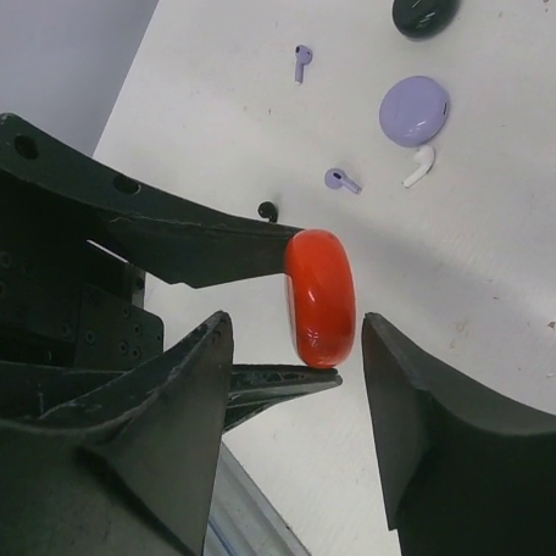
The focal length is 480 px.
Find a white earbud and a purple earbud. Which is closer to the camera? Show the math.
White earbud: pixel (426, 156), depth ≈ 32.9 cm
Purple earbud: pixel (304, 55), depth ≈ 41.8 cm
Depths: 32.9 < 41.8
Answer: white earbud
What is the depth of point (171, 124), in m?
0.544
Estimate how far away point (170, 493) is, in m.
0.080
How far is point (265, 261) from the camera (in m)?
0.194
